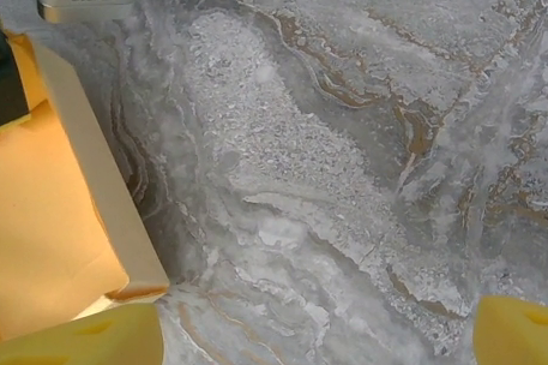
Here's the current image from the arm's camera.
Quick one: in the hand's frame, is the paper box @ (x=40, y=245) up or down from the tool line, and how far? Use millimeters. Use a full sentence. The up/down move of the end effector in its own frame that lines it up with the paper box @ (x=40, y=245) is 83 millimetres down.
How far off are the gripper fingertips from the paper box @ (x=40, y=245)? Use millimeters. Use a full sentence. The distance from the fingertips to the paper box @ (x=40, y=245) is 214 millimetres.
